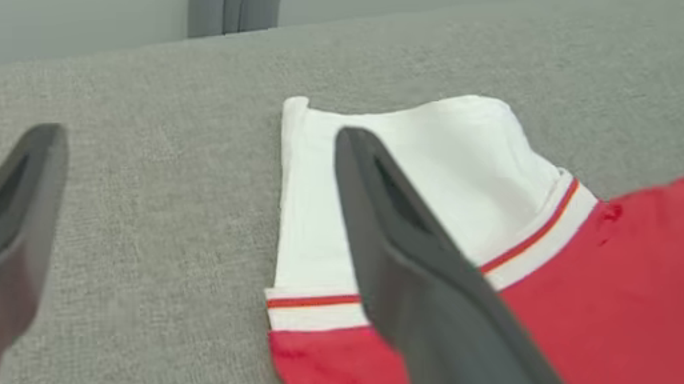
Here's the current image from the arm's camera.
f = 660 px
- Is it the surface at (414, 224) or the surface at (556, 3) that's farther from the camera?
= surface at (556, 3)
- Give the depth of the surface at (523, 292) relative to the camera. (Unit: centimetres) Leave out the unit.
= 29.5
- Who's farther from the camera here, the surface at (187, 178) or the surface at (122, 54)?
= surface at (122, 54)
